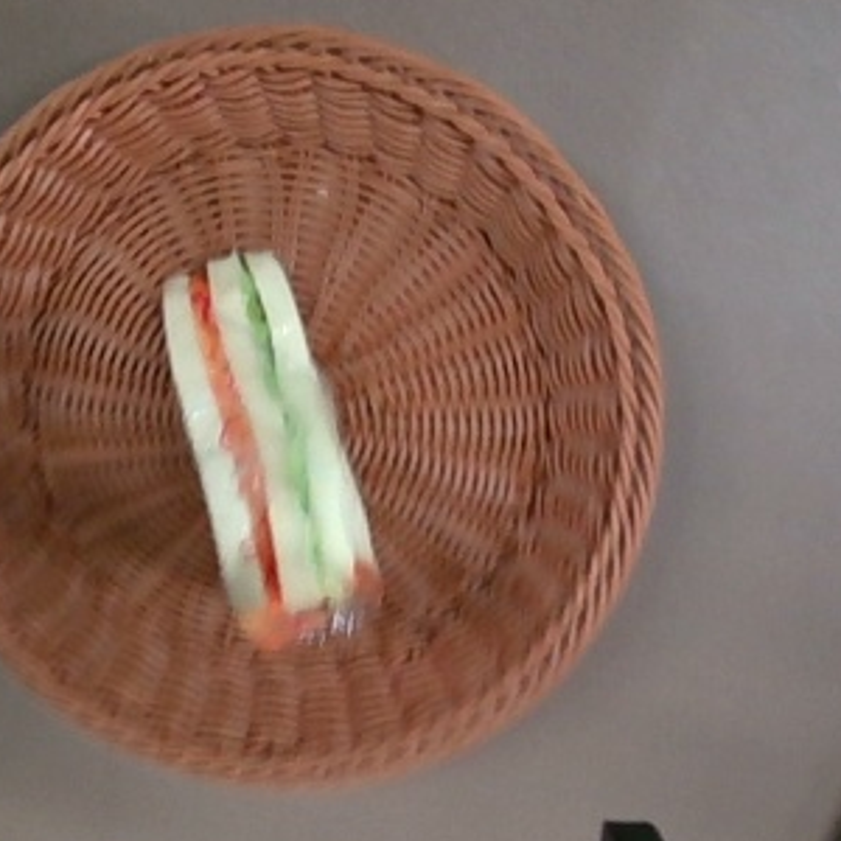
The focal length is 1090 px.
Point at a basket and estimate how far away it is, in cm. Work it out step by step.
Location: (517, 337)
Endpoints: (278, 29), (278, 783)
Size in pixels = 783 - 29 = 754 px
True size: about 29.1 cm
Distance = focal length * true size / size in pixels = 1090 * 29.1 / 754 = 42.1 cm
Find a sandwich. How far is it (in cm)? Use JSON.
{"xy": [267, 452], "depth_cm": 37.8}
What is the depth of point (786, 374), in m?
0.45
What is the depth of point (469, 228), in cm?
43.6
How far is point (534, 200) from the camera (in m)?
0.40
